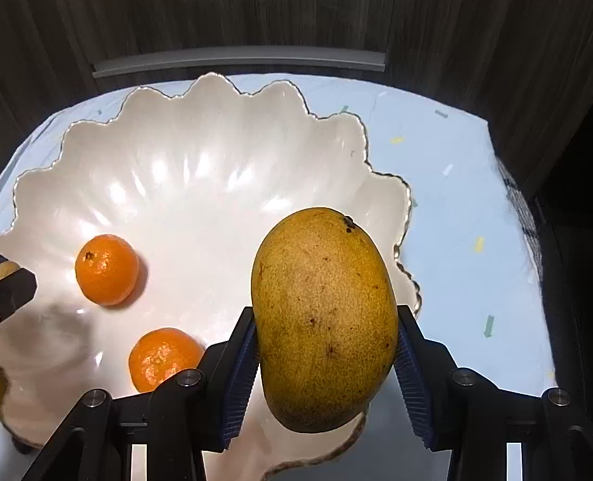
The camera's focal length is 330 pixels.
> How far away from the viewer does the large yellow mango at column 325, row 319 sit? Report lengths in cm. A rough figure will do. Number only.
9
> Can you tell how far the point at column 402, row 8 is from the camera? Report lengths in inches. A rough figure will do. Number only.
15
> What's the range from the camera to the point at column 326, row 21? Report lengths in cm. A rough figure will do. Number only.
43
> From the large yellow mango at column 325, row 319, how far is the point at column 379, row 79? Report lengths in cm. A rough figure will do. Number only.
53
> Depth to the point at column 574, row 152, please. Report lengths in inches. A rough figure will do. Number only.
18
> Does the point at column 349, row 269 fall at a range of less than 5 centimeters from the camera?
no
